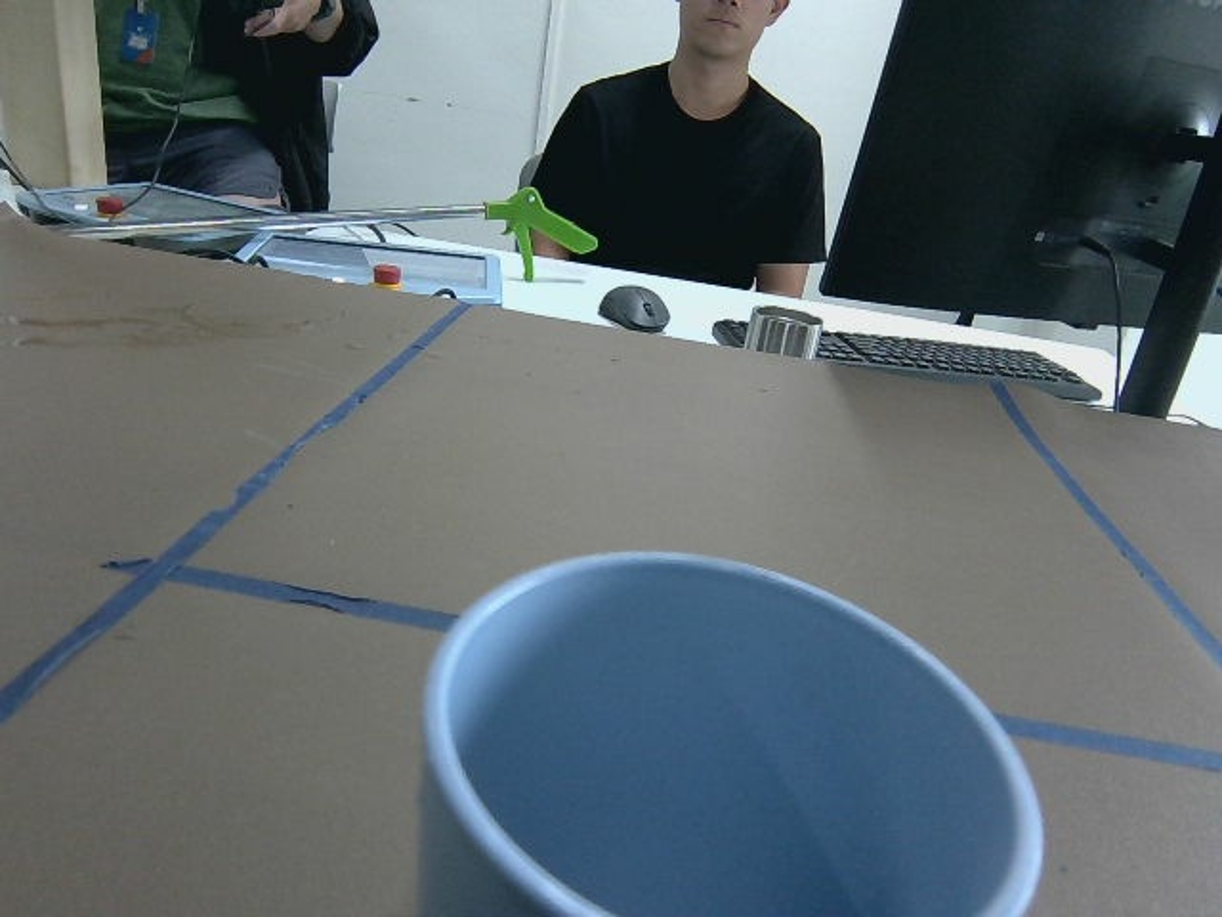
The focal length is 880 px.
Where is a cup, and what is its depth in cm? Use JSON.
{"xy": [669, 734], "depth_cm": 15.0}
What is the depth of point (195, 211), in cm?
114.3
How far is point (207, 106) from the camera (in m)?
1.54
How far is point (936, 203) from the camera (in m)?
0.69
